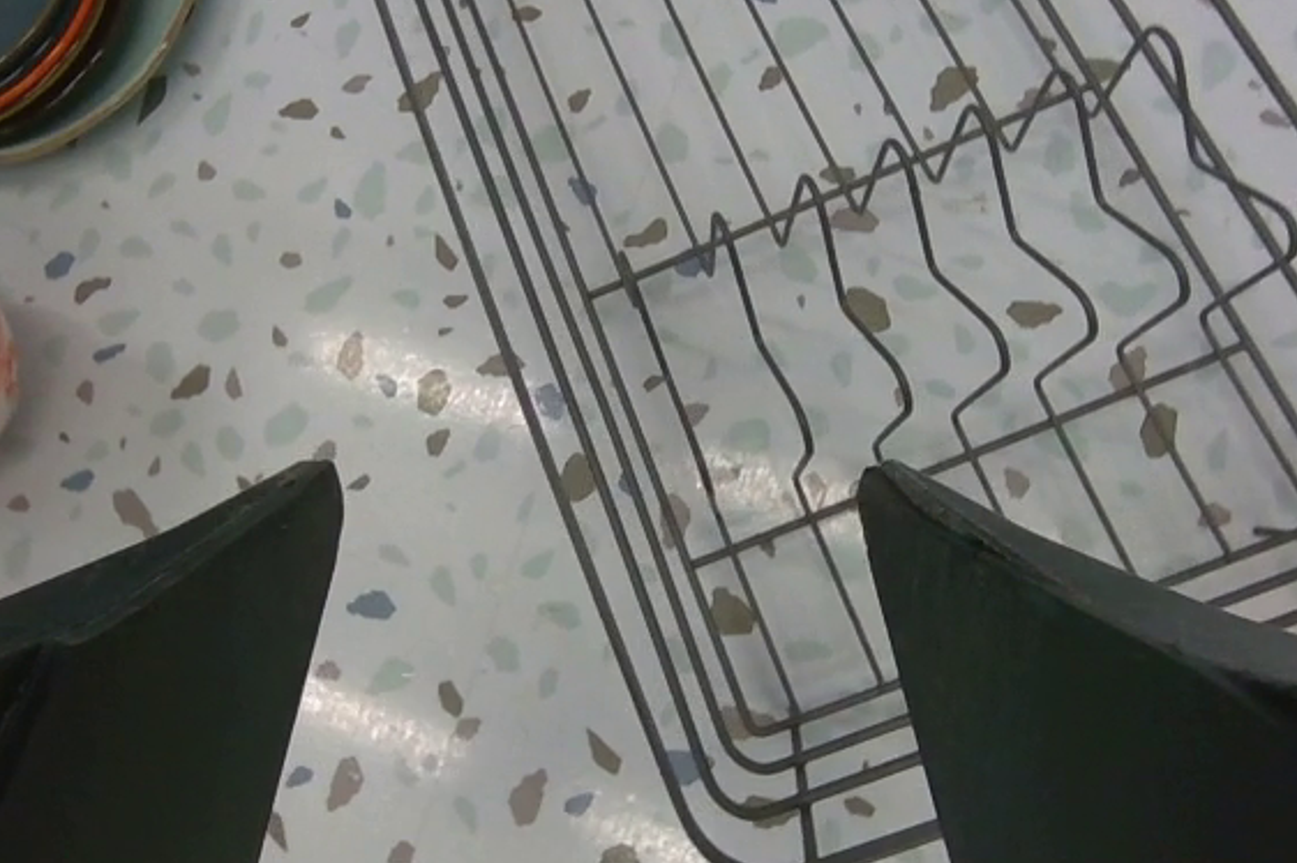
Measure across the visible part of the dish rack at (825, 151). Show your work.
Physical span: about 32.3 cm
Edges: (508, 371), (1267, 64)
Apparent span = sqrt((1267 - 508)^2 + (371 - 64)^2) = 819 px
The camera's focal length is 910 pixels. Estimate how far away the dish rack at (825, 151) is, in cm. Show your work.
Depth = focal length * physical span / apparent span = 910 * 32.3 / 819 = 35.9 cm
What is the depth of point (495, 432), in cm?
36.7
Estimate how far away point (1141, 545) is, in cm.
31.9
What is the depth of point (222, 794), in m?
0.105
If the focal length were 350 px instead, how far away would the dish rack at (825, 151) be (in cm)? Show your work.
Depth = focal length * physical span / apparent span = 350 * 32.3 / 819 = 13.8 cm
